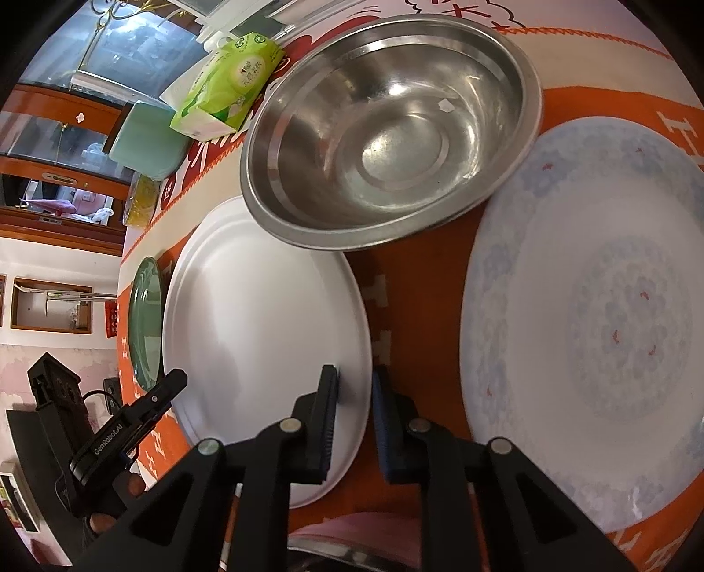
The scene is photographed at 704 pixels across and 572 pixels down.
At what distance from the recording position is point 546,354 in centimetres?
8.7

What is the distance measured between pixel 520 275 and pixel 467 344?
3.6 cm

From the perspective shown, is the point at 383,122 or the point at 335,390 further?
the point at 383,122

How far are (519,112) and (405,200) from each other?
0.248 ft

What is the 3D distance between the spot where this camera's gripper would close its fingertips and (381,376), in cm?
2.7

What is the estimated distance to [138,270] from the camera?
0.295 m

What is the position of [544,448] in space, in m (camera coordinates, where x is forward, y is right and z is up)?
(0.079, 0.080, -0.061)

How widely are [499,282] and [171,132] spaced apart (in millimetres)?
433

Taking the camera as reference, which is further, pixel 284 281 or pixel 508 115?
pixel 284 281

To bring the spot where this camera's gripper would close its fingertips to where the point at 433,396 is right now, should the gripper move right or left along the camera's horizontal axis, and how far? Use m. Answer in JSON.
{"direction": "right", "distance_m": 0.037}

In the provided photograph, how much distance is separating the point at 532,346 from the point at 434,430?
0.054m

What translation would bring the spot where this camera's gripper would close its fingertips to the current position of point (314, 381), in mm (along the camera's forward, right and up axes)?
(12, -22, -6)

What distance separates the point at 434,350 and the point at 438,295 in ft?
0.084

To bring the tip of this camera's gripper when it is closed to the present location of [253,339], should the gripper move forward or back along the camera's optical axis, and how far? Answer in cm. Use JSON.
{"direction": "forward", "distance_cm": 4.1}

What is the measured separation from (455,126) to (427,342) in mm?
118

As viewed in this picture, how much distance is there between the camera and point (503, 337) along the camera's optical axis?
9.0 cm

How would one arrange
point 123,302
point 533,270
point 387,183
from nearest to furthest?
point 533,270
point 387,183
point 123,302

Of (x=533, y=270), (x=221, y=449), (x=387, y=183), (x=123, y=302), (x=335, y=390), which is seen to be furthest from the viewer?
(x=123, y=302)

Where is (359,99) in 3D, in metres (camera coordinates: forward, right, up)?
(0.129, 0.004, 0.123)

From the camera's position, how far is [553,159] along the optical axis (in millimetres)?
75

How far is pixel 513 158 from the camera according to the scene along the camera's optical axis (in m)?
0.063

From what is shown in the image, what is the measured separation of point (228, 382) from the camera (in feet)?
0.605

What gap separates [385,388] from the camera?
9.8 cm

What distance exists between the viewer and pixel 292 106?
128 mm

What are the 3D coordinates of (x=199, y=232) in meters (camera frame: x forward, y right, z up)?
(0.193, -0.128, 0.059)

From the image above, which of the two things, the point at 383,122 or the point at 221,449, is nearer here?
the point at 221,449

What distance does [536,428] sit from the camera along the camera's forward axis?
0.273 ft
